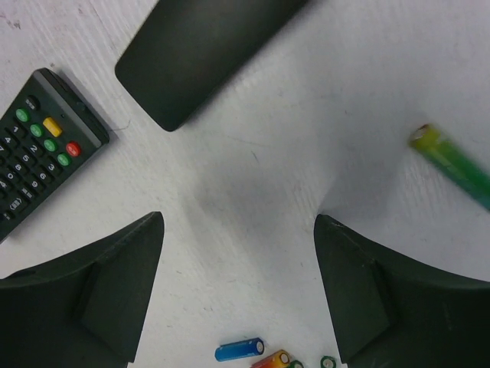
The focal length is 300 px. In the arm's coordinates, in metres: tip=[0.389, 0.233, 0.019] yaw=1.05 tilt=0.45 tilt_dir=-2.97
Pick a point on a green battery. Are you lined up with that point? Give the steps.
Green battery: pixel (429, 141)
Where the gripper would land: (245, 206)
Gap right in the image: about 0.073 m
Gap up in the image: about 0.049 m
Image right, in the arm's axes = (cos(yaw), sin(yaw)) = (cos(1.05), sin(1.05)) = (0.498, 0.867)
Image up, in the arm's axes = (-sin(yaw), cos(yaw)) = (-0.867, 0.498)
Move = gap right * image right + gap up * image up = 0.073 * (0.498, 0.867) + 0.049 * (-0.867, 0.498) = (-0.006, 0.088) m
Goal = tip + move = (0.389, 0.233) + (-0.006, 0.088) = (0.383, 0.321) m
Distance to move = sqrt((-0.006)^2 + 0.088^2) = 0.088 m
Lined up (within 0.02 m)? 0.088 >= 0.02, so no
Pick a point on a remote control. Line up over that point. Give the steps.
Remote control: pixel (51, 133)
Where the gripper would land: (245, 206)
Gap right in the image: about -0.104 m
Gap up in the image: about 0.034 m
Image right, in the arm's axes = (cos(yaw), sin(yaw)) = (cos(1.05), sin(1.05)) = (0.498, 0.867)
Image up, in the arm's axes = (-sin(yaw), cos(yaw)) = (-0.867, 0.498)
Move = gap right * image right + gap up * image up = -0.104 * (0.498, 0.867) + 0.034 * (-0.867, 0.498) = (-0.081, -0.073) m
Goal = tip + move = (0.389, 0.233) + (-0.081, -0.073) = (0.308, 0.160) m
Distance to move = sqrt((-0.081)^2 + (-0.073)^2) = 0.109 m
Already lined up (within 0.02 m)? 0.109 >= 0.02, so no
